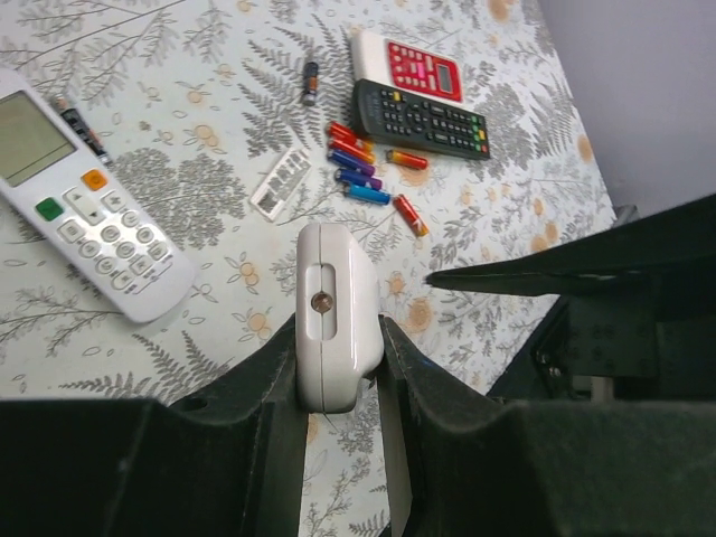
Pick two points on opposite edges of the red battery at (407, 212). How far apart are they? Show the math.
Real size ~ 4.4 cm
Edges: (396, 196), (424, 235)
Apparent size = sqrt((424 - 396)**2 + (235 - 196)**2) = 48 px
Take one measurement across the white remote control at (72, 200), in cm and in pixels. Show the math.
Real size ~ 4.6 cm
Edges: (40, 231), (106, 169)
Apparent size = sqrt((106 - 40)**2 + (231 - 169)**2) = 91 px
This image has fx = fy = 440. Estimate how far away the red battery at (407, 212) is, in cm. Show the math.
Distance from the camera = focal length * real size / apparent size = 440 * 4.4 / 48 = 40.3 cm
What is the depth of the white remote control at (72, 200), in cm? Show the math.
Distance from the camera = focal length * real size / apparent size = 440 * 4.6 / 91 = 22.2 cm
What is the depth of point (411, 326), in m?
0.384
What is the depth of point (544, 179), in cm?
54.8
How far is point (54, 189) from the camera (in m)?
0.218
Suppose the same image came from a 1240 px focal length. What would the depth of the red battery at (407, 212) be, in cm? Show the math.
Distance from the camera = focal length * real size / apparent size = 1240 * 4.4 / 48 = 113.7 cm
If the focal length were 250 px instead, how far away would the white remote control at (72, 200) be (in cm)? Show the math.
Distance from the camera = focal length * real size / apparent size = 250 * 4.6 / 91 = 12.6 cm
